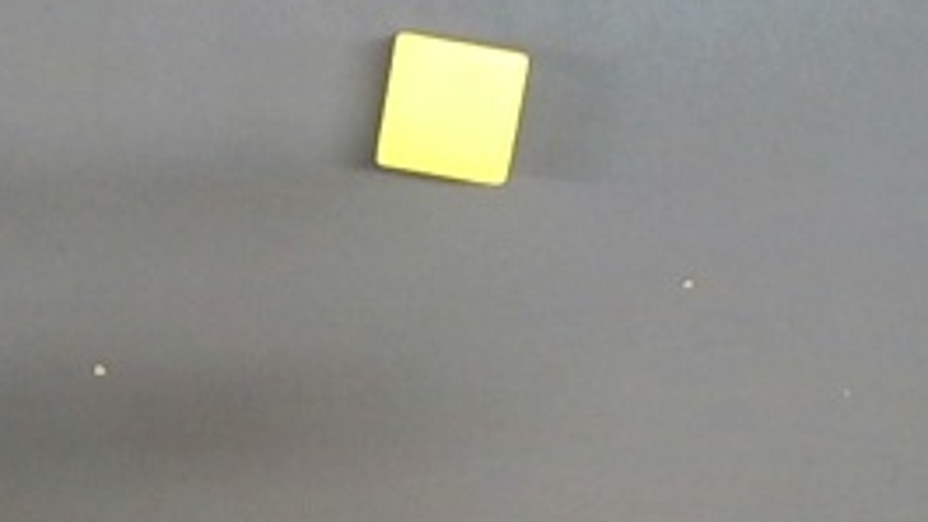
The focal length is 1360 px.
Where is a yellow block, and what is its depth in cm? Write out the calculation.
Pixel: (456, 92)
Endpoints: (441, 177), (464, 42)
Size in pixels = √((464 − 441)² + (177 − 42)²) = 137 px
True size ≈ 5.0 cm
Depth = focal length × true size ÷ size in pixels = 1360 × 5.0 ÷ 137 = 49.6 cm
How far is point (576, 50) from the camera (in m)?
0.541
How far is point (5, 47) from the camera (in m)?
0.544
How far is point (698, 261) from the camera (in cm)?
55.5
